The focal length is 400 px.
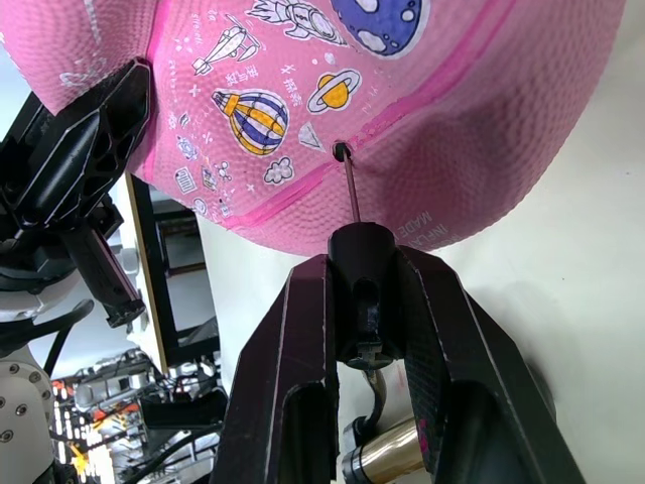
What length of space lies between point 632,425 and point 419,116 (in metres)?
0.136

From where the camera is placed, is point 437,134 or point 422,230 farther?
point 422,230

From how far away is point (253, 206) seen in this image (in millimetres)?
139

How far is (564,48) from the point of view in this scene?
2.75 inches

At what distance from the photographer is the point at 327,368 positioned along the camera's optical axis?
61 mm

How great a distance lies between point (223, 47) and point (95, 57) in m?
0.038

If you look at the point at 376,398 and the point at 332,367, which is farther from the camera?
the point at 376,398

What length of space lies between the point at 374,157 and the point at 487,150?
1.15 inches

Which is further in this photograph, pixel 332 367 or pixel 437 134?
pixel 437 134

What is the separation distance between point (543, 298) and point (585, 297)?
16 mm

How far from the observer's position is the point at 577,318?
5.81 inches

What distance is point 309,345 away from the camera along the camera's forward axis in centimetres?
6.5

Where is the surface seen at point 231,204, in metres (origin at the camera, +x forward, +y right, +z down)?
(0.143, -0.033, -0.012)

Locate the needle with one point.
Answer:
(349, 185)

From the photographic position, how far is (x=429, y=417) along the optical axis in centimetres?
6.7

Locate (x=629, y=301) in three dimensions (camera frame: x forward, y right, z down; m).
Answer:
(0.132, 0.105, 0.022)

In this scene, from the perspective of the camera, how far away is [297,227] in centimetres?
13.5

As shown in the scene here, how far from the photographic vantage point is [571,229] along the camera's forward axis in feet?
0.468
